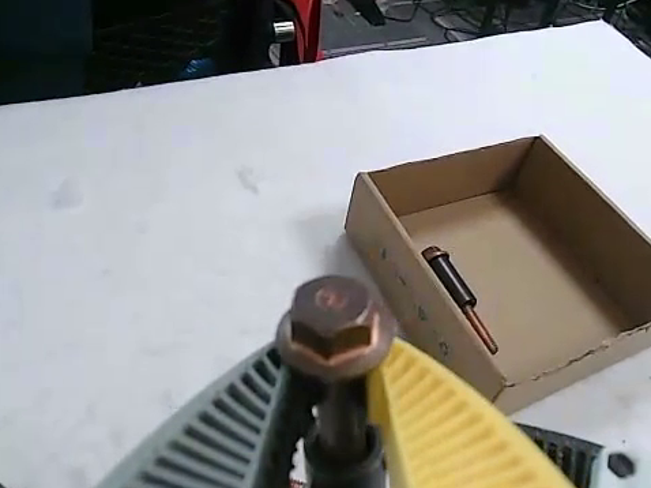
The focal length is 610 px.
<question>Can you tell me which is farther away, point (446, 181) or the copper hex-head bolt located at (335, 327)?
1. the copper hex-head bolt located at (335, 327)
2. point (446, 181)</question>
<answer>2. point (446, 181)</answer>
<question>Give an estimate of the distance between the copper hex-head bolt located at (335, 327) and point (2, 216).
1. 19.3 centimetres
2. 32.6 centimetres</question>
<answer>2. 32.6 centimetres</answer>
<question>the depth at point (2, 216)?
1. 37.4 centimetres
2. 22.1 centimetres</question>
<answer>1. 37.4 centimetres</answer>
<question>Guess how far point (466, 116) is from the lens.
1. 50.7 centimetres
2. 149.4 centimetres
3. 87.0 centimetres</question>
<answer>1. 50.7 centimetres</answer>
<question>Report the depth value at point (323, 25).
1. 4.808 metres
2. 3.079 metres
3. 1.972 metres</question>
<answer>3. 1.972 metres</answer>
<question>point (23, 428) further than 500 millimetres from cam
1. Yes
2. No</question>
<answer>2. No</answer>
